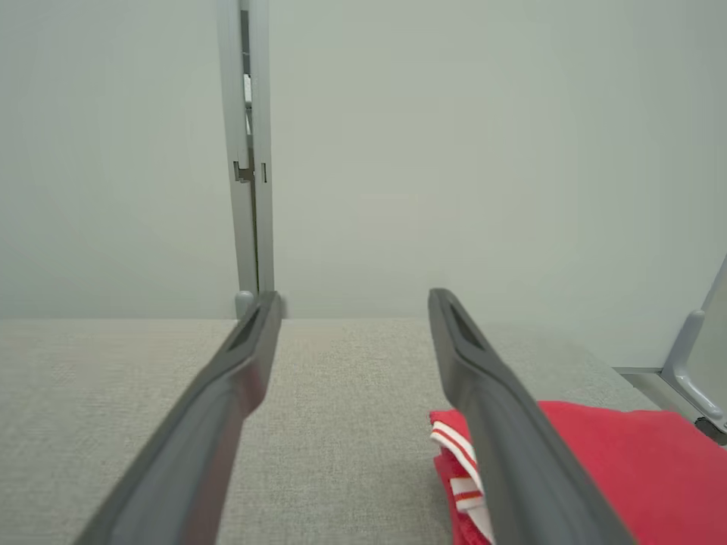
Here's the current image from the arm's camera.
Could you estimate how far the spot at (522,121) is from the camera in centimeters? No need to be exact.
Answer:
69 cm.
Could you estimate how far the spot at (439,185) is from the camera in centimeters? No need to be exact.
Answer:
72 cm.
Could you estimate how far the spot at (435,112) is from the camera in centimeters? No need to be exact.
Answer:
67 cm.
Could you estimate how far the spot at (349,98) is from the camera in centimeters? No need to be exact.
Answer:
64 cm.
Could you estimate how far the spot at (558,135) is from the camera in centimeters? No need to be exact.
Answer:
70 cm.
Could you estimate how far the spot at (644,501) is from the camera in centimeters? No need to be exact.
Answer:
19 cm.
